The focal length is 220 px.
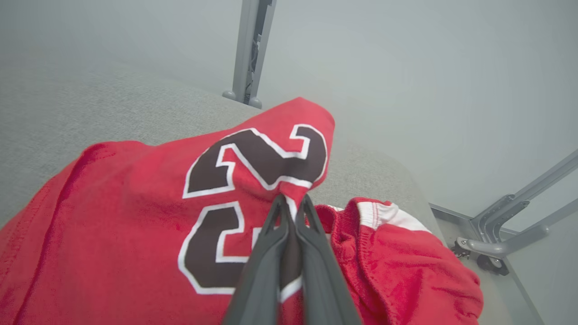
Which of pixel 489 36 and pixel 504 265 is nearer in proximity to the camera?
pixel 489 36

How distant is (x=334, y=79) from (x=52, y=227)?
1.990ft

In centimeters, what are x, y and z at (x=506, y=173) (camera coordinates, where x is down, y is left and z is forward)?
(-1.9, -70.4, 69.2)

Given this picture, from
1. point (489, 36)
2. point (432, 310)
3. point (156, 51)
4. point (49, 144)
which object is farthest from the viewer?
point (156, 51)

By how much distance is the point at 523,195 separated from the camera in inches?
28.31

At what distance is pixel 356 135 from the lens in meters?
0.684

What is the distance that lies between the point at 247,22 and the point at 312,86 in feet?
0.720

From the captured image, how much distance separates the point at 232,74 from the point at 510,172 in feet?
2.983

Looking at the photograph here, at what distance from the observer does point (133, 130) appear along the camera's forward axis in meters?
0.239

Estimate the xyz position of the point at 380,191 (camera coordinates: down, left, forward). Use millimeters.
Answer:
(17, -128, 309)

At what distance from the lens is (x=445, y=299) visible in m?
0.180

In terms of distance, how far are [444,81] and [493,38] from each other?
12.4cm

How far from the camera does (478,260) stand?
0.779 metres

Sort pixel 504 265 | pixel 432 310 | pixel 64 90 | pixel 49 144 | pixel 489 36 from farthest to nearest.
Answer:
pixel 504 265 > pixel 489 36 > pixel 64 90 > pixel 49 144 > pixel 432 310

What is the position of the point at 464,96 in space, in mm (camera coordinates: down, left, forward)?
(-216, -460, 568)

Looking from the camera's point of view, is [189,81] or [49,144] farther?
[189,81]

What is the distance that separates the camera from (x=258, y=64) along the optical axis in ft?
1.944

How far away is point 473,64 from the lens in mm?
518

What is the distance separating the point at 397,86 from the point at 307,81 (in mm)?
236

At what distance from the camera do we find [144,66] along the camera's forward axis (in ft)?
2.000

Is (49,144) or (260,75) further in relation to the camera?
(260,75)

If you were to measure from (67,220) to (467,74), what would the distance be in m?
0.761

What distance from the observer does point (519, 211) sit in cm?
73.8
